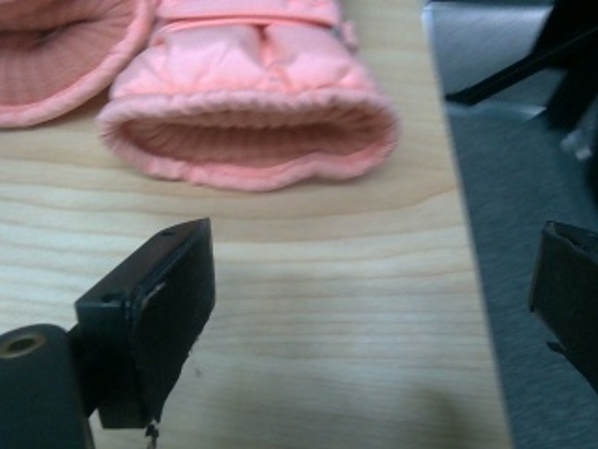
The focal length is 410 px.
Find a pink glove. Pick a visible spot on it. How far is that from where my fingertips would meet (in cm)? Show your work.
Where the fingertips would meet: pixel (364, 247), depth ~ 11.2 cm
Pink glove: pixel (249, 109), depth ~ 12.4 cm
Ahead = object depth - fingertip depth = 12.4 - 11.2 = 1.2 cm
Right of the fingertips ~ -3.4 cm
Down from the fingertips ~ -4.2 cm
Total distance = sqrt(ahead**2 + right**2 + down**2) = sqrt(1.2**2 + (-3.4)**2 + (-4.2)**2) = 5.5 cm
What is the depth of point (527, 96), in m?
1.279
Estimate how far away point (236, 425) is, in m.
0.108
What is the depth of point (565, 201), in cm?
102.8
